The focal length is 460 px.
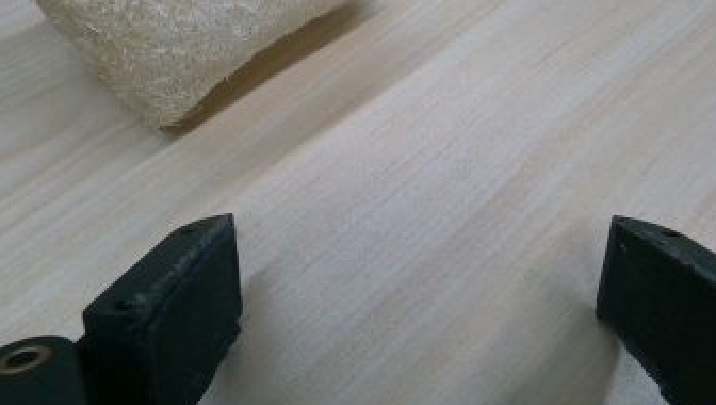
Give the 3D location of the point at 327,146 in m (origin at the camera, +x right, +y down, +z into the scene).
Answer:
(-0.008, -0.015, 0.125)

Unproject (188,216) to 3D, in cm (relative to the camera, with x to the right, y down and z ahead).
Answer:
(-4.2, 0.3, 11.6)

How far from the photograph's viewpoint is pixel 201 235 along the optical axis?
3.22 inches

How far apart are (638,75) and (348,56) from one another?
87 millimetres

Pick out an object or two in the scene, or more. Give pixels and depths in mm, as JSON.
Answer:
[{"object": "loofah", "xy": [184, 22], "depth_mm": 97}]

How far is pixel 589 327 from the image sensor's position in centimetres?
9.9

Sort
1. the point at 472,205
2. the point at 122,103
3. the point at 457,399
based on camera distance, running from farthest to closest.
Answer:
1. the point at 122,103
2. the point at 472,205
3. the point at 457,399

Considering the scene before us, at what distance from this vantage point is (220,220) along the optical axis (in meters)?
0.087

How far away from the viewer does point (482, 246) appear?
10.9 centimetres

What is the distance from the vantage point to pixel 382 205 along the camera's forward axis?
11.6 centimetres

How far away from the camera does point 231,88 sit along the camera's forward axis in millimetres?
136

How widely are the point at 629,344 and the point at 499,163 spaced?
0.055 meters

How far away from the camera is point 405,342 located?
0.099 meters

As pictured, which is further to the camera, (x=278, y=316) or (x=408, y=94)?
(x=408, y=94)

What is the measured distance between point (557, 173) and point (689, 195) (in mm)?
34

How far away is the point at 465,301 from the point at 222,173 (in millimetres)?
69

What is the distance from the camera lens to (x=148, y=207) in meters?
0.117

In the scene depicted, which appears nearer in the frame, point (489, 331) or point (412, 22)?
point (489, 331)
